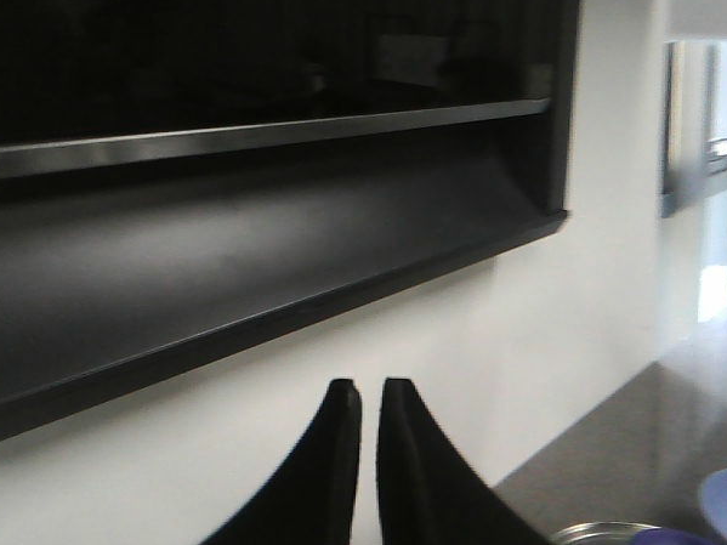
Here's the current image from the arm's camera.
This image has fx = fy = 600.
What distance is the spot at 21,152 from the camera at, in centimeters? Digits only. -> 26.4
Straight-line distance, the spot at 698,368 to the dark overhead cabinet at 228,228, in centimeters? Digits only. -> 81.4
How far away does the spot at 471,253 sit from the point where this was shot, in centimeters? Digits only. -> 48.8
